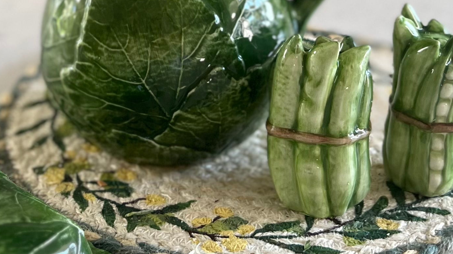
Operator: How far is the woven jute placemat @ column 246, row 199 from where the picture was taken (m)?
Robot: 0.712 metres, roughly.
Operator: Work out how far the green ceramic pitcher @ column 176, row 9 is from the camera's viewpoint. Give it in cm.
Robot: 69.1 centimetres.
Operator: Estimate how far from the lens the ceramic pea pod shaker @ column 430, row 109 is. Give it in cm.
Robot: The camera is 68.4 centimetres from the ceramic pea pod shaker @ column 430, row 109.
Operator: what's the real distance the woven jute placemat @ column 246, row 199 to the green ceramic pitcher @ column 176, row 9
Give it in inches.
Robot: Roughly 4.1 inches.
